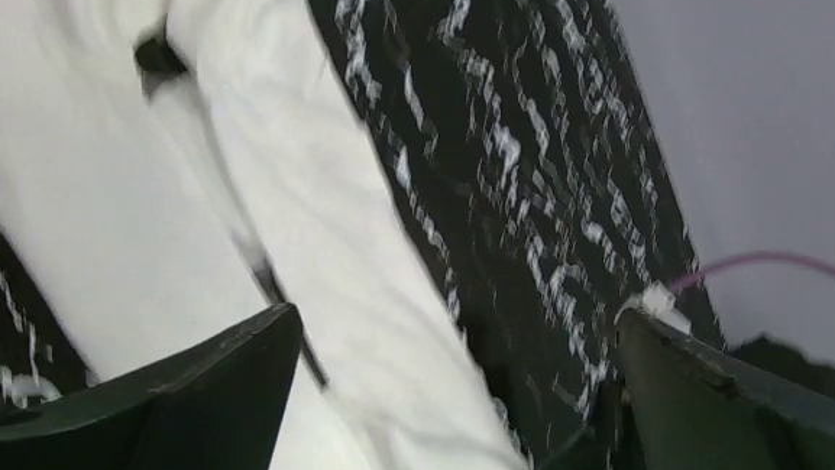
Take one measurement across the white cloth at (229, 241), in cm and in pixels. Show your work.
Real size ≈ 23.6 cm
Edges: (57, 314), (382, 177)
Apparent size = √((382 - 57)² + (314 - 177)²) = 353 px
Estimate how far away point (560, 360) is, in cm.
55.2
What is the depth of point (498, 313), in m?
0.514
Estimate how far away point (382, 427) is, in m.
0.428
